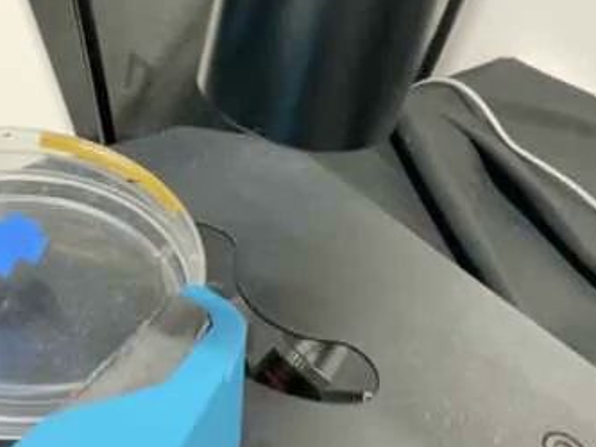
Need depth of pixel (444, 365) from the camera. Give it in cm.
24.0
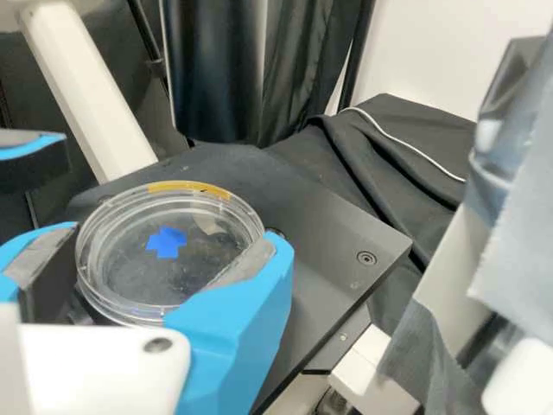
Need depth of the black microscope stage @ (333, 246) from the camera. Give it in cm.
25.1
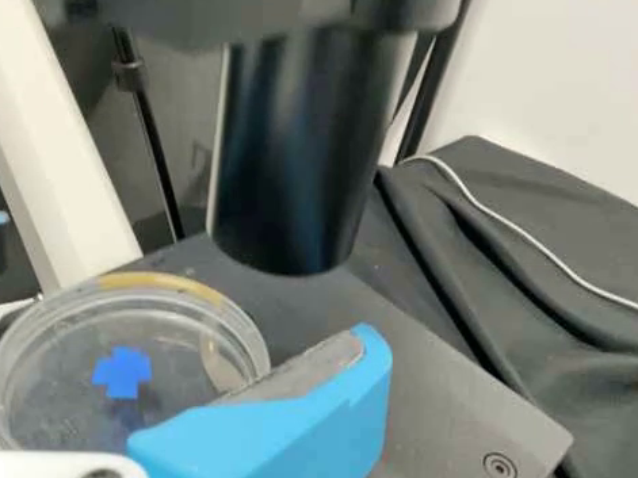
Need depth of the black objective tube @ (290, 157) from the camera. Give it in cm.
14.7
